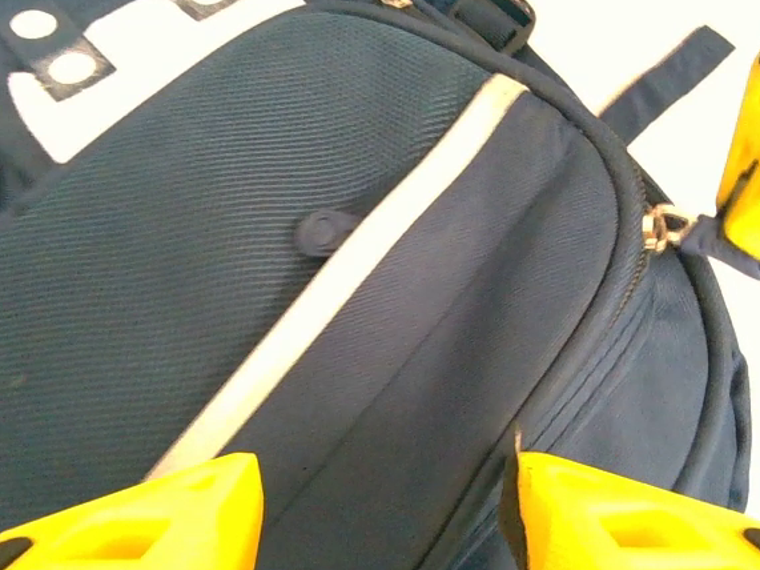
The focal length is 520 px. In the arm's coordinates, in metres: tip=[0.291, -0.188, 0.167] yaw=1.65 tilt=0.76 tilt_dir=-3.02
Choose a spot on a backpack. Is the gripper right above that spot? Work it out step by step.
Backpack: at (297, 225)
Going straight down, the gripper lands at: (389, 473)
Error right in the picture ≈ -0.021 m
Error up in the picture ≈ 0.056 m
Picture right, in the arm's axes = (cos(yaw), sin(yaw)) = (cos(1.65), sin(1.65)) = (-0.079, 0.997)
Picture up, in the arm's axes = (-sin(yaw), cos(yaw)) = (-0.997, -0.079)
Move = error right · picture right + error up · picture up = -0.021 · (-0.079, 0.997) + 0.056 · (-0.997, -0.079) = (-0.054, -0.025) m
Goal = tip + move = (0.291, -0.188) + (-0.054, -0.025) = (0.237, -0.213) m
Length of the move = √((-0.054)² + (-0.025)²) = 0.060 m
Lined up (within 0.02 m)? 0.060 ≥ 0.02, so no
